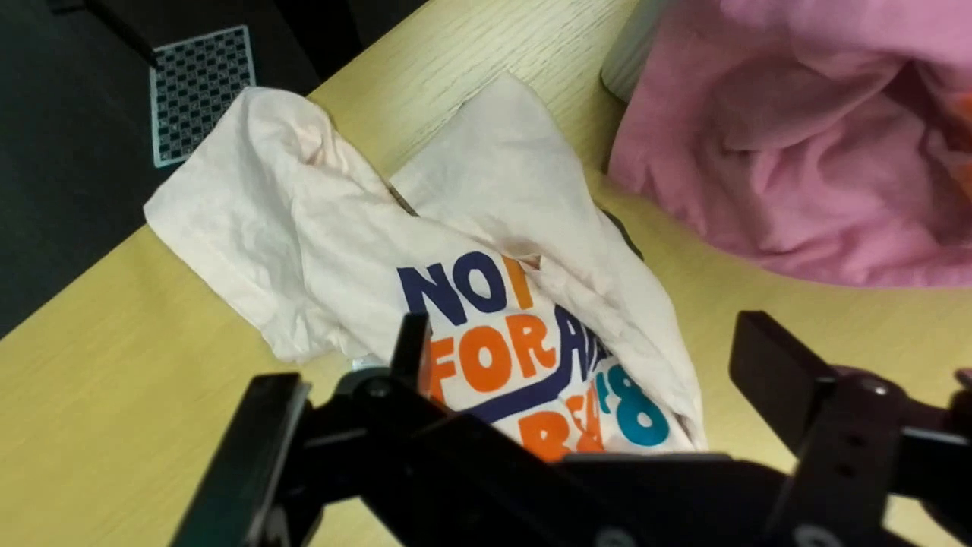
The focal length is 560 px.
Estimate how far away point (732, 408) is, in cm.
38.9
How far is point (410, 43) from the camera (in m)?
0.382
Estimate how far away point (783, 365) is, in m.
0.129
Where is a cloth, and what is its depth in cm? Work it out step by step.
Position in the image: (278, 215)
Edges: (201, 144), (676, 323)
Size in the image = sqrt((676 - 201)^2 + (323 - 144)^2) = 508 px
Actual size ≈ 32.4 cm
Depth = focal length * actual size / size in the image = 560 * 32.4 / 508 = 35.7 cm
